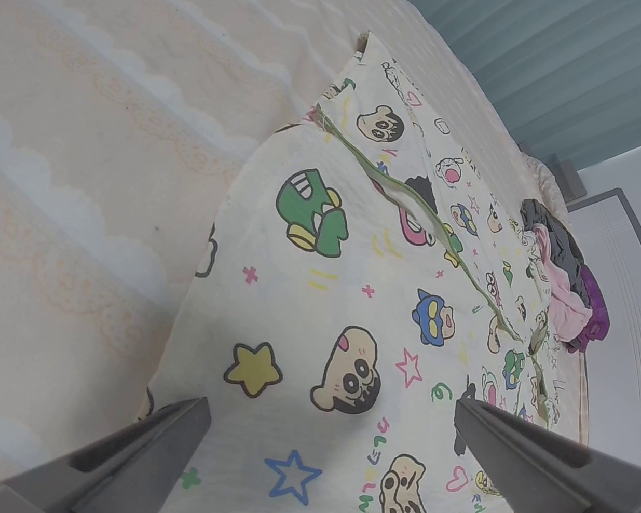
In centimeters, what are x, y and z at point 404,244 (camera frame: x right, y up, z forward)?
(5.4, 0.8, 16.9)

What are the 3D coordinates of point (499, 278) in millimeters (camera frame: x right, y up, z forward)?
(220, -25, 290)

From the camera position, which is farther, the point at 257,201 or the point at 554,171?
the point at 554,171

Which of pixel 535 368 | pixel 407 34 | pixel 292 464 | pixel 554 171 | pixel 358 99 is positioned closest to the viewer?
pixel 292 464

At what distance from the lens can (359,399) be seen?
12.1 centimetres

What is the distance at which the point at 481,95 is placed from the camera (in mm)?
843

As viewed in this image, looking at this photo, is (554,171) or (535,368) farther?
(554,171)

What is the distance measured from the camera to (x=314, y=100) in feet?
0.60

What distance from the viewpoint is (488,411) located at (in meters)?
0.07

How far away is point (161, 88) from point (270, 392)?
15.4 cm

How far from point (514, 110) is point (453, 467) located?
1761 millimetres

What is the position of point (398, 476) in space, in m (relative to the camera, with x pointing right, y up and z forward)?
(0.044, -0.123, 0.119)

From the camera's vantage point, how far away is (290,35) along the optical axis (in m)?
0.20

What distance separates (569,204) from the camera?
120.7 cm

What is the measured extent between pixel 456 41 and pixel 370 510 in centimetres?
166.8

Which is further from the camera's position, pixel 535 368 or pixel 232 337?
pixel 535 368

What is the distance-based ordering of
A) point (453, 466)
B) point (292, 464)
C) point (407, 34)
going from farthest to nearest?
point (407, 34) → point (453, 466) → point (292, 464)

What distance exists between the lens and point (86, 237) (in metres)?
0.08

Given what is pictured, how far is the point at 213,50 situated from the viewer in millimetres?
143

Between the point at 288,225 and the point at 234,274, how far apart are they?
3.7 cm

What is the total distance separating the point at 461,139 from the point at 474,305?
1.048 feet

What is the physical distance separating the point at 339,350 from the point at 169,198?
102mm

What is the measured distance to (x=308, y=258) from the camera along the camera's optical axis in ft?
0.42
